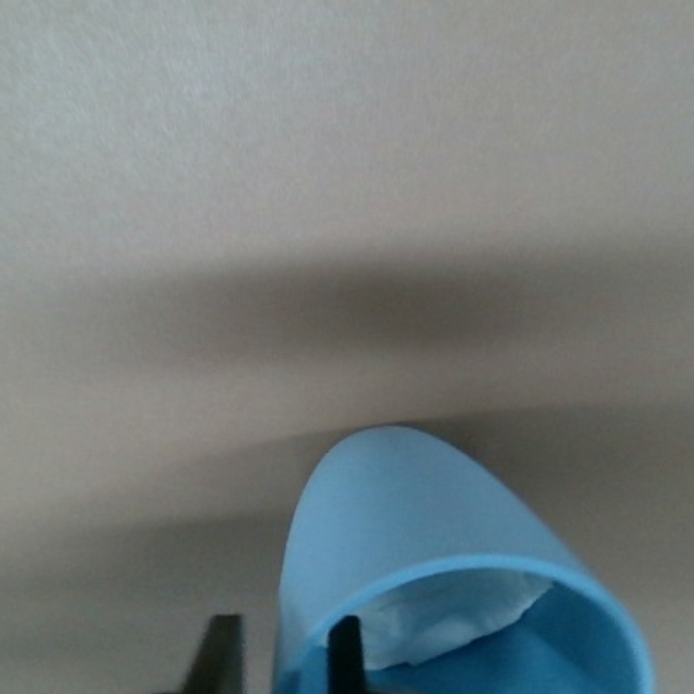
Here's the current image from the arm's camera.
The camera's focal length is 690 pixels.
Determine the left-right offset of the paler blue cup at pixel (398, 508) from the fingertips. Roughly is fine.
Right: 3cm

